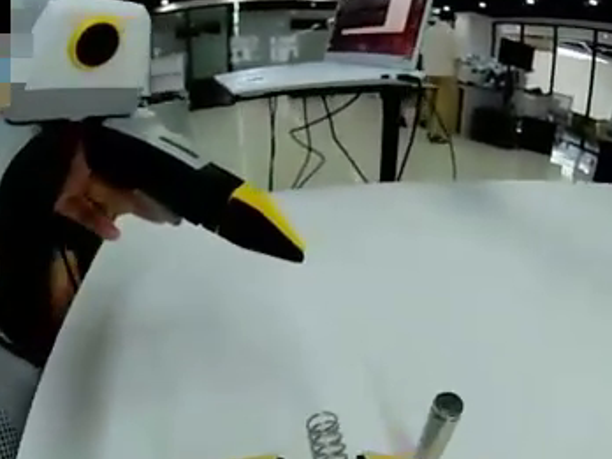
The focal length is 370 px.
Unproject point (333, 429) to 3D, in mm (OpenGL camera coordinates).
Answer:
(13, -96, -161)

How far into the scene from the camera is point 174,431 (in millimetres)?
162

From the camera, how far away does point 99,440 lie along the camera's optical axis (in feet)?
0.50

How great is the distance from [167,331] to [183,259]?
101mm

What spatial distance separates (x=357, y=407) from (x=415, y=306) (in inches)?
3.96

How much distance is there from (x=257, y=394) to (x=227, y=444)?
3.5 centimetres

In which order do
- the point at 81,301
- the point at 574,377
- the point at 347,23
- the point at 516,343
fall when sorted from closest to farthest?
the point at 574,377, the point at 516,343, the point at 81,301, the point at 347,23

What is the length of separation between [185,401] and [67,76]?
0.18 meters

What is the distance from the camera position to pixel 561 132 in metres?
4.39

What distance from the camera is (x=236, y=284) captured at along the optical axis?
288 mm

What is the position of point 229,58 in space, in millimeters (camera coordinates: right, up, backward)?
(-1123, 2612, -5140)

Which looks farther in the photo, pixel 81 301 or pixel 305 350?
pixel 81 301

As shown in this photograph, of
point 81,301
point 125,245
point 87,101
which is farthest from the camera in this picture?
point 125,245

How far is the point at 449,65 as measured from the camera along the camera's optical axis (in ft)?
16.54

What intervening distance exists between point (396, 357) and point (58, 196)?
21.9 centimetres

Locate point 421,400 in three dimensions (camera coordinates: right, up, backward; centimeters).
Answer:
(6.3, -9.0, -17.8)

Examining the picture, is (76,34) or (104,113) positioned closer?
(76,34)

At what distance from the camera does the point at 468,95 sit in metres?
4.57

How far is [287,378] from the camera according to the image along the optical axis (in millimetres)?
197

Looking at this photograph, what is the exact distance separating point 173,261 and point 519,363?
0.29 m

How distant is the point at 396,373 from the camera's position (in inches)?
7.77

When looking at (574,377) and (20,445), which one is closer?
(20,445)

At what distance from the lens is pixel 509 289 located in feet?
0.89
